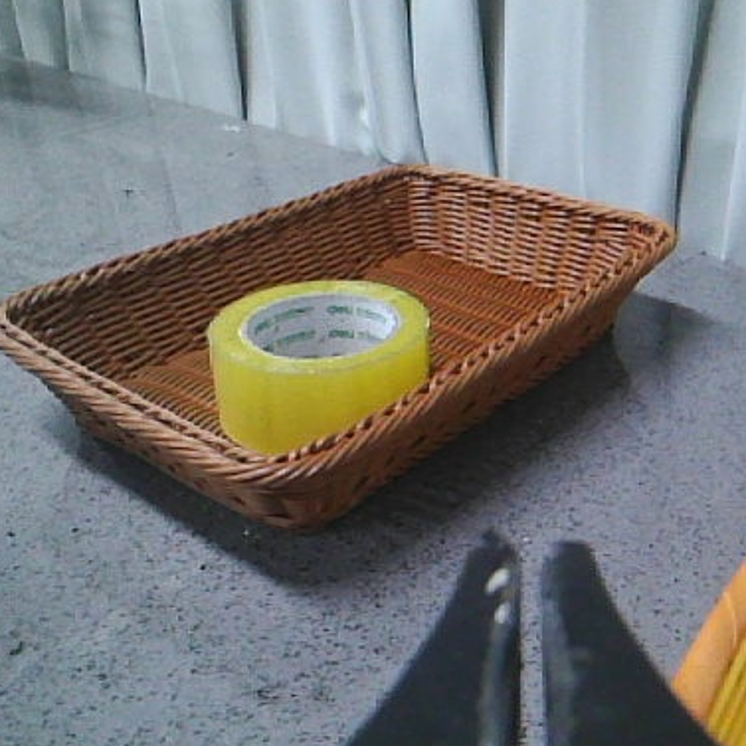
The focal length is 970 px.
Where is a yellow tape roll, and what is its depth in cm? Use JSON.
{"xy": [297, 390], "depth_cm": 44.8}
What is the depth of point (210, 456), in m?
0.39
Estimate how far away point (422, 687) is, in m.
0.08
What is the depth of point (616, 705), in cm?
7.8
